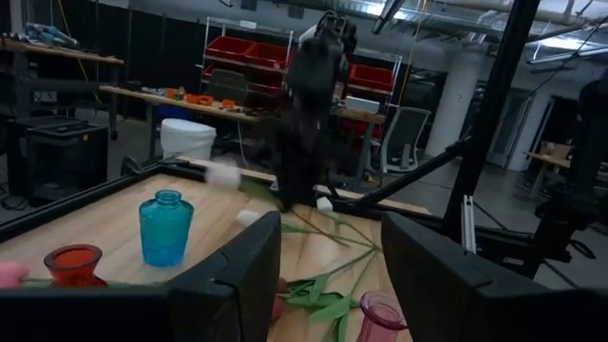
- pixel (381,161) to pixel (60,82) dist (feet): 10.9
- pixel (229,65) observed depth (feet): 11.9
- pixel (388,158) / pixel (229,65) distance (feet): 7.0
